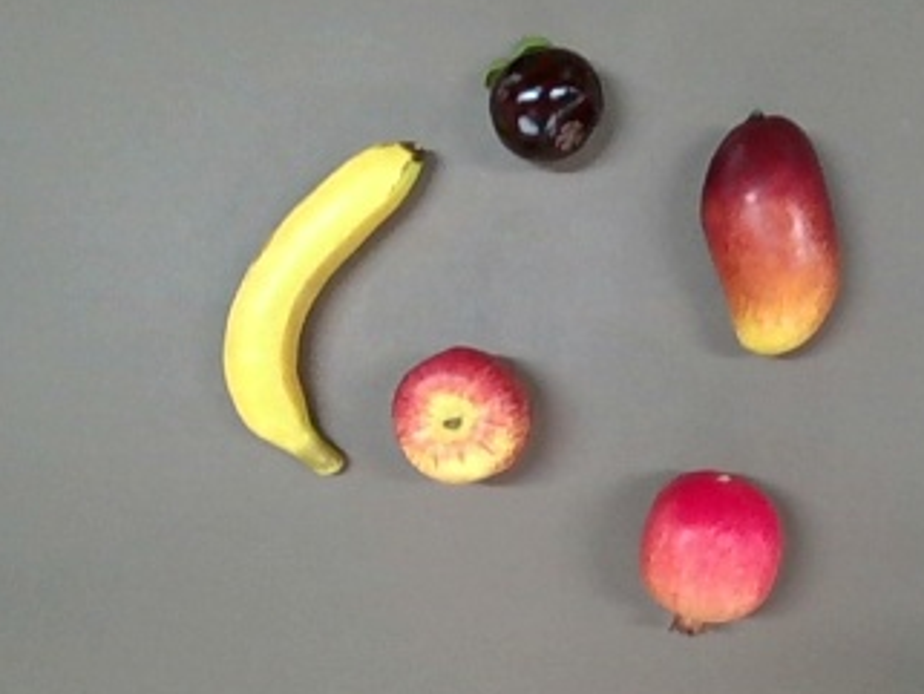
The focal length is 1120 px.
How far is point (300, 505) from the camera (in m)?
0.655
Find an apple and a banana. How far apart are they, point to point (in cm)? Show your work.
Apple: pixel (464, 416), depth: about 57.9 cm
Banana: pixel (300, 298), depth: about 61.5 cm
Offset across the image: about 11.6 cm
Depth offset = 61.5 - 57.9 = 3.6 cm
Total distance = sqrt(offset across the image^2 + depth offset^2) = sqrt(11.6^2 + 3.6^2) = 12.1 cm
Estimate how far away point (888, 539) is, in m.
0.618
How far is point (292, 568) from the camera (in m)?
0.658
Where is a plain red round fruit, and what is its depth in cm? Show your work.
Location: (712, 548)
Opposite edges: (712, 473), (712, 626)
Apparent size = 626 - 473 = 153 px
Actual size: about 7.9 cm
Depth = focal length * actual size / apparent size = 1120 * 7.9 / 153 = 57.8 cm
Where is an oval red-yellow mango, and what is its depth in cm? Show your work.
Location: (770, 234)
Opposite edges: (738, 125), (808, 341)
Apparent size = sqrt((808 - 738)^2 + (341 - 125)^2) = 227 px
Actual size: about 11.7 cm
Depth = focal length * actual size / apparent size = 1120 * 11.7 / 227 = 57.7 cm
